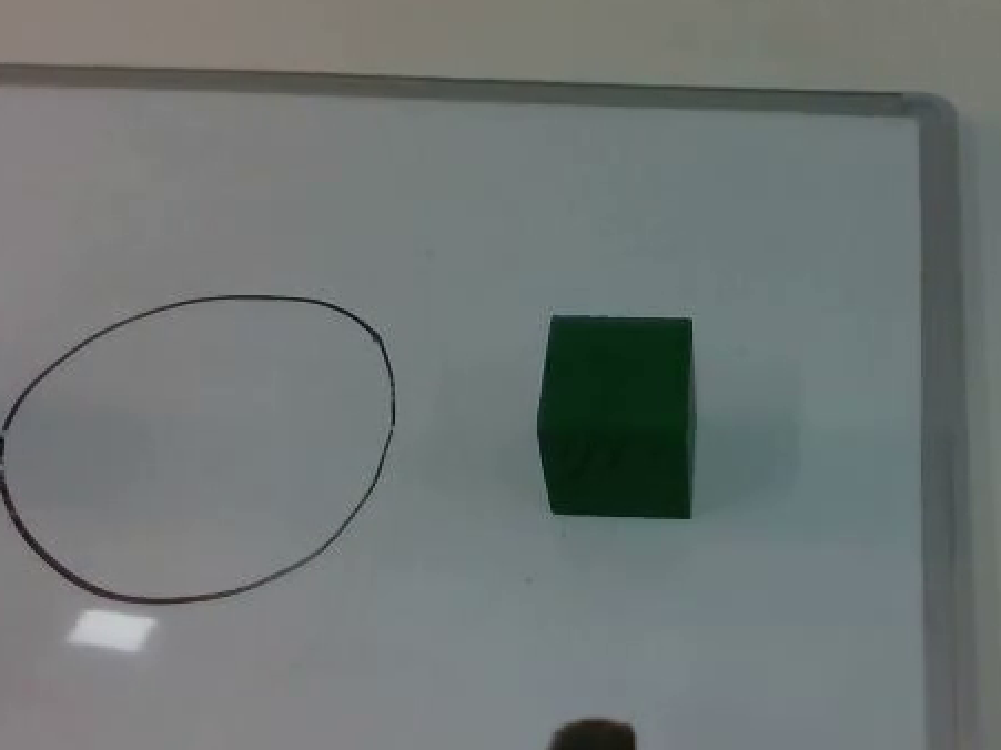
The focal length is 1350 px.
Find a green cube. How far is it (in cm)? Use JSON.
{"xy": [620, 416], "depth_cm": 43.0}
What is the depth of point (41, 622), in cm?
45.3
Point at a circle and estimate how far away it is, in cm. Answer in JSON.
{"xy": [200, 447], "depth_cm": 49.7}
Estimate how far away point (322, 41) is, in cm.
66.6
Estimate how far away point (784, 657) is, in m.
0.430
